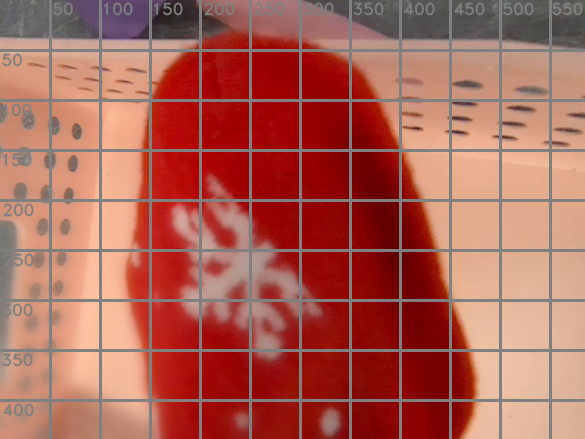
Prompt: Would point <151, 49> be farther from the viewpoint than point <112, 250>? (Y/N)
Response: N.

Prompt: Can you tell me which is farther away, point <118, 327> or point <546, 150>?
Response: Point <118, 327> lies farther out.

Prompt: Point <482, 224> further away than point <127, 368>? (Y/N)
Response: N.

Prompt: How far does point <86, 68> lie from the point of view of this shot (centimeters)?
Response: It's about 18.7cm away.

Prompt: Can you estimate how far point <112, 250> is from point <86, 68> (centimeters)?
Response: They're about 10.0cm apart.

